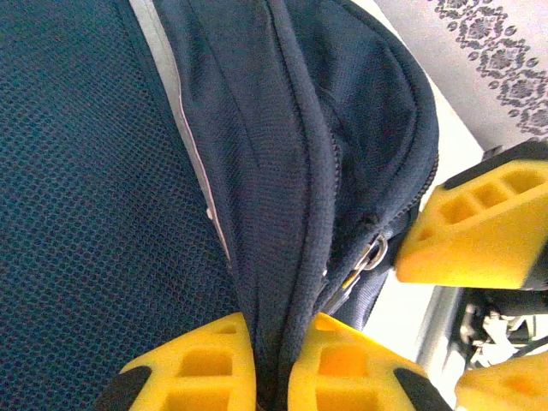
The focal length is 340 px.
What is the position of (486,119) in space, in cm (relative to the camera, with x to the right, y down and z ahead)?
(37.8, -15.4, 57.7)

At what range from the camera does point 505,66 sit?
519 mm

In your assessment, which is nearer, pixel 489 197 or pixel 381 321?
pixel 489 197

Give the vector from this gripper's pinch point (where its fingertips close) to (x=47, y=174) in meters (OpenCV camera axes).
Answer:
(-0.115, -0.052, 0.078)

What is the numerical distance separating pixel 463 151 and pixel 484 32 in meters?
0.183

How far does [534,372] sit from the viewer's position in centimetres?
8.0

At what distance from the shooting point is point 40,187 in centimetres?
16.8

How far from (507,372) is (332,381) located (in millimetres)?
53

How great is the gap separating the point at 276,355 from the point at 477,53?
62.9 centimetres

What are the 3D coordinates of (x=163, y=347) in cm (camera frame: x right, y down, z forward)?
(-2.2, 3.0, 7.2)

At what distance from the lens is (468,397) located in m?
0.085

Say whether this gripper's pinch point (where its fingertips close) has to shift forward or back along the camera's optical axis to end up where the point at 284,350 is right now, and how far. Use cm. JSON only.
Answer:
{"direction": "back", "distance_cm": 2.3}

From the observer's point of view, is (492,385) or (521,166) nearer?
(492,385)

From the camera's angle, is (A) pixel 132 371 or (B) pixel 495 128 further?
(B) pixel 495 128

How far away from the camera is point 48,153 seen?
0.576 feet

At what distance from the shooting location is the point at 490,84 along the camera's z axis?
54.4cm

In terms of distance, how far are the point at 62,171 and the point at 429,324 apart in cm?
34.9

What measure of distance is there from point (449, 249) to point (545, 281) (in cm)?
6.0

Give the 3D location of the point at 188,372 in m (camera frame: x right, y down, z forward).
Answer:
(-0.017, 0.035, 0.071)

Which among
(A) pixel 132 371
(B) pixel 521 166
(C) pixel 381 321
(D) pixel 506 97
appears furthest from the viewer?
(D) pixel 506 97

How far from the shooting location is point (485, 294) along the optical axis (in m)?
0.391

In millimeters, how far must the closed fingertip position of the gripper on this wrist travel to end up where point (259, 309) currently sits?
17

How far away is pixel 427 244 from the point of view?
0.390 feet

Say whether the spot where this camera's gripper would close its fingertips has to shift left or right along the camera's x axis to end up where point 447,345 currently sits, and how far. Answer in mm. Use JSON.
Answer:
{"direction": "right", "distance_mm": 186}

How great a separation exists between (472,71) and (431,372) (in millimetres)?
477

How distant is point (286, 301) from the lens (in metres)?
0.072

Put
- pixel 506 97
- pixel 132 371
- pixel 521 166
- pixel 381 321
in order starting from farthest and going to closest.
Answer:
pixel 506 97
pixel 381 321
pixel 521 166
pixel 132 371
